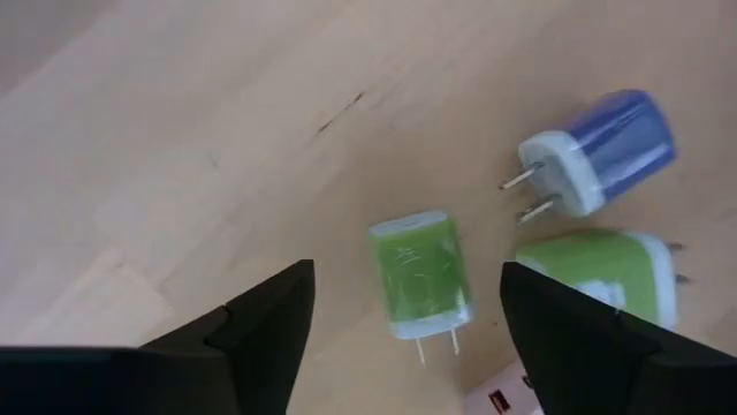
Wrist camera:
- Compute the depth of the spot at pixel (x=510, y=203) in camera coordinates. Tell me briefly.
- 14.8 cm.
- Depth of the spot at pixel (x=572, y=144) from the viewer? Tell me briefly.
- About 11.1 cm.
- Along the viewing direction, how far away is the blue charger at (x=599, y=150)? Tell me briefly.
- Depth: 11.0 cm.
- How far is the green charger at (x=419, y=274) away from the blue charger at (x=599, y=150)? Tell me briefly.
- It's about 6.7 cm.
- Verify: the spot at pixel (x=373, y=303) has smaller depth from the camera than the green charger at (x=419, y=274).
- nope
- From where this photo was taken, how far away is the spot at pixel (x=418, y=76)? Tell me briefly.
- Roughly 13.8 cm from the viewpoint.
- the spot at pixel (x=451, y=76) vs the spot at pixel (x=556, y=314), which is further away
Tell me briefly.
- Probably the spot at pixel (x=451, y=76).
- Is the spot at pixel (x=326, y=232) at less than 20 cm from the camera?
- yep
